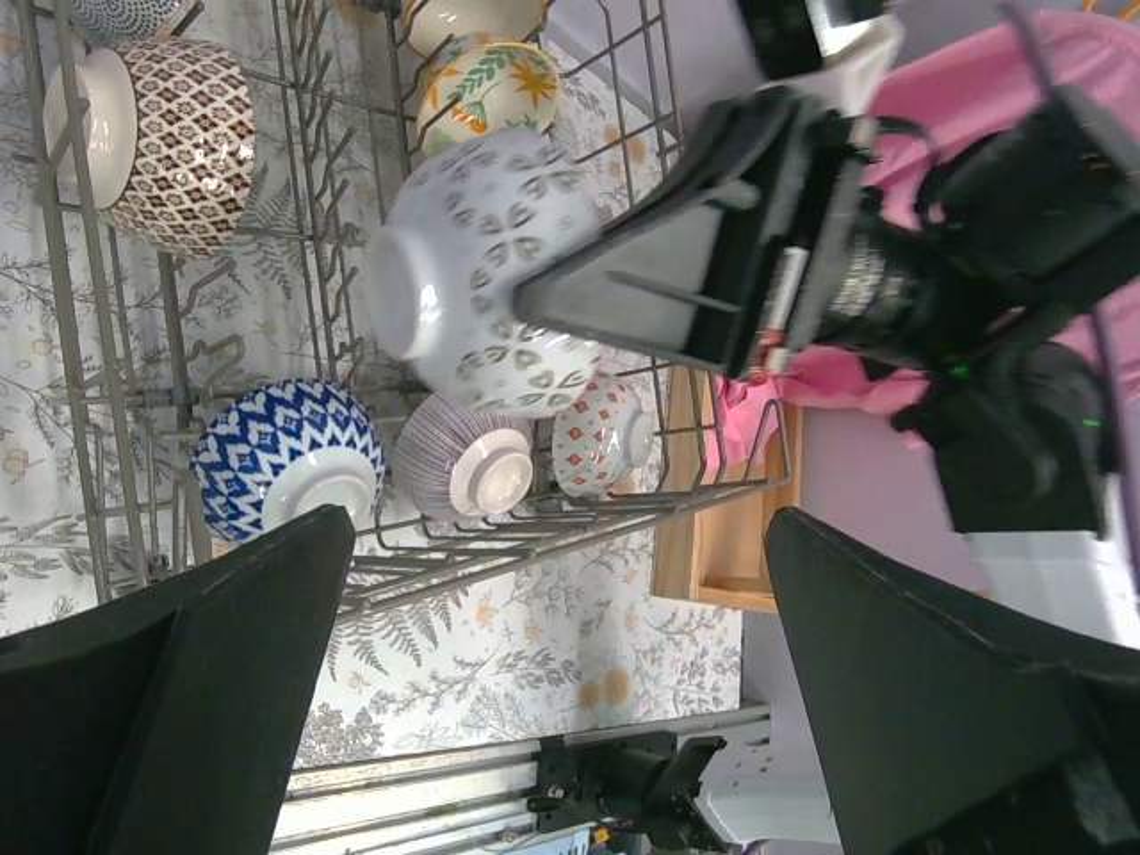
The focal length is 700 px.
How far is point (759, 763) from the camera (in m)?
0.559
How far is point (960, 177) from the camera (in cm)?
26.4
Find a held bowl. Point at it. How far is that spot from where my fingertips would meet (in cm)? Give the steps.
Where the fingertips would meet: at (556, 524), depth ≈ 14.9 cm
Held bowl: at (474, 266), depth ≈ 23.4 cm
Ahead = object depth - fingertip depth = 23.4 - 14.9 = 8.5 cm
Right of the fingertips ≈ -3.0 cm
Down from the fingertips ≈ -7.6 cm
Distance = √(ahead² + right² + down²) = √(8.5² + (-3.0)² + (-7.6)²) = 11.8 cm
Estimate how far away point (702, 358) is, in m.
0.253
